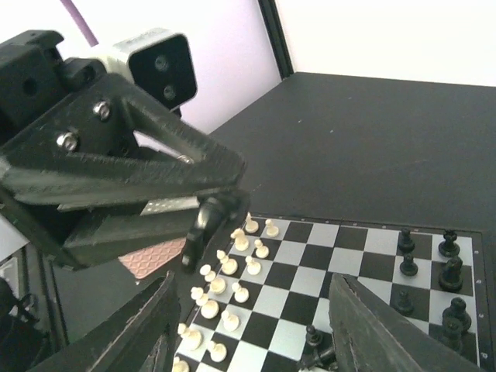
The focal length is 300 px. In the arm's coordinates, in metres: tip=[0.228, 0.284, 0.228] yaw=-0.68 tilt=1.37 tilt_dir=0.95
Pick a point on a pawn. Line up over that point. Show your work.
Pawn: at (408, 267)
Where the gripper would land: below the picture
Error right in the picture ~ 0.092 m
Error up in the picture ~ 0.126 m
Picture right, in the arm's axes = (cos(yaw), sin(yaw)) = (cos(-0.68), sin(-0.68)) = (0.778, -0.629)
Picture up, in the arm's axes = (-sin(yaw), cos(yaw)) = (0.629, 0.778)
Move = error right * picture right + error up * picture up = 0.092 * (0.778, -0.629) + 0.126 * (0.629, 0.778) = (0.151, 0.040) m
New position = tip + move = (0.228, 0.284) + (0.151, 0.040) = (0.379, 0.324) m
Distance to move = sqrt(0.151**2 + 0.040**2) = 0.156 m
Already lined up (within 0.02 m)? 0.156 >= 0.02, so no
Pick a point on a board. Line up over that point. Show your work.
Board: at (312, 248)
Where the gripper would land: below the picture
Error right in the picture ~ 0.006 m
Error up in the picture ~ 0.180 m
Picture right, in the arm's axes = (cos(yaw), sin(yaw)) = (cos(-0.68), sin(-0.68)) = (0.778, -0.629)
Picture up, in the arm's axes = (-sin(yaw), cos(yaw)) = (0.629, 0.778)
Move = error right * picture right + error up * picture up = 0.006 * (0.778, -0.629) + 0.180 * (0.629, 0.778) = (0.118, 0.136) m
New position = tip + move = (0.228, 0.284) + (0.118, 0.136) = (0.346, 0.420) m
Distance to move = sqrt(0.118**2 + 0.136**2) = 0.180 m
Already lined up (within 0.02 m)? 0.180 >= 0.02, so no
